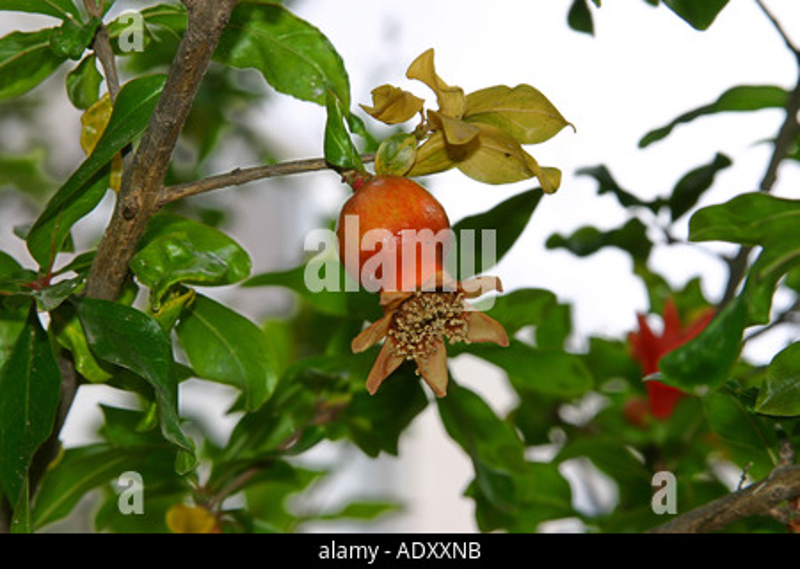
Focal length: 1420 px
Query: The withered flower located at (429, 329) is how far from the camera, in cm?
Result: Approx. 38.6 centimetres.
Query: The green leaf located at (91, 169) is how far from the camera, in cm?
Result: Approx. 36.9 centimetres.
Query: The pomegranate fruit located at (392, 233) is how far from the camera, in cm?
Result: Approx. 35.9 centimetres.
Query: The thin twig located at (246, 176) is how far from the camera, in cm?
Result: Approx. 35.8 centimetres.
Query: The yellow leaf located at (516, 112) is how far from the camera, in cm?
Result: Approx. 37.3 centimetres.
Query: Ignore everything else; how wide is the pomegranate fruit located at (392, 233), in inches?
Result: Approx. 1.1 inches.
